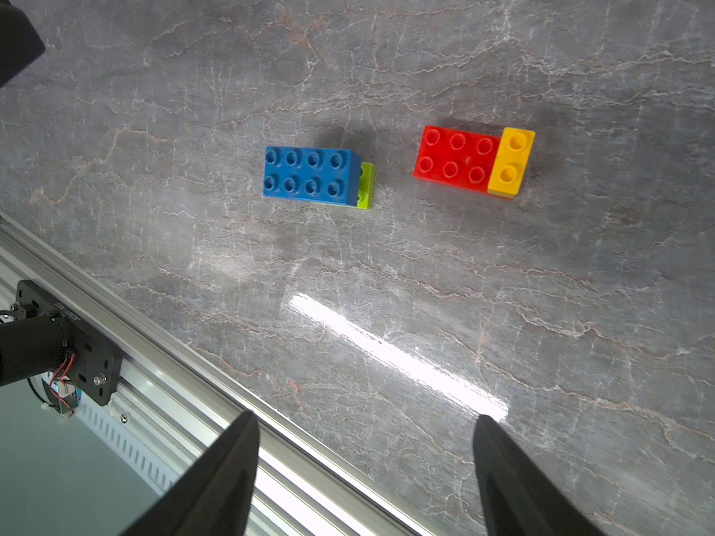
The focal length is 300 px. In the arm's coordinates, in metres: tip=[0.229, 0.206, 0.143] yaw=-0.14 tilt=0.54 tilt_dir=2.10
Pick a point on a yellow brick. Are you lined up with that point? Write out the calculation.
Yellow brick: at (517, 140)
Where the gripper would land: (428, 325)
Gap right in the image ~ 0.051 m
Gap up in the image ~ 0.106 m
Image right, in the arm's axes = (cos(yaw), sin(yaw)) = (cos(-0.14), sin(-0.14)) = (0.990, -0.140)
Image up, in the arm's axes = (-sin(yaw), cos(yaw)) = (0.140, 0.990)
Move = gap right * image right + gap up * image up = 0.051 * (0.990, -0.140) + 0.106 * (0.140, 0.990) = (0.065, 0.098) m
Target = tip + move = (0.229, 0.206) + (0.065, 0.098) = (0.294, 0.304) m
Distance to move = sqrt(0.065**2 + 0.098**2) = 0.118 m
Lined up (within 0.02 m)? 0.118 >= 0.02, so no
